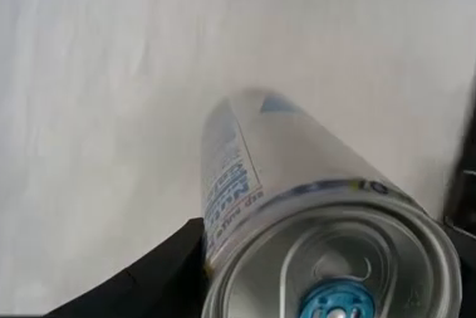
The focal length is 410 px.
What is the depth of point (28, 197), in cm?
24.9
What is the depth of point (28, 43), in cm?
23.7
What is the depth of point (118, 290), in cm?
6.7
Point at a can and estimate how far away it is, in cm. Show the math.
Location: (333, 301)
Edge pixels: (207, 237), (448, 238)
Apparent size = sqrt((448 - 207)**2 + (238 - 237)**2) = 241 px
Real size ~ 4.9 cm
Depth = focal length * real size / apparent size = 410 * 4.9 / 241 = 8.3 cm
